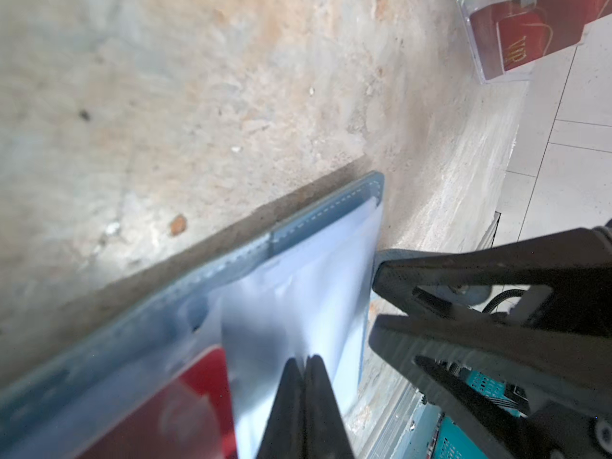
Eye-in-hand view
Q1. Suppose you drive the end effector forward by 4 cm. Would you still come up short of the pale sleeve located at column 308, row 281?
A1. No.

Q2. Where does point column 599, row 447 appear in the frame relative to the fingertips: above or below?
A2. Below.

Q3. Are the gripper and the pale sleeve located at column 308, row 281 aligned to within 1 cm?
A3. No.

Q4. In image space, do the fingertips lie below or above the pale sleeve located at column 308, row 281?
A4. Below.

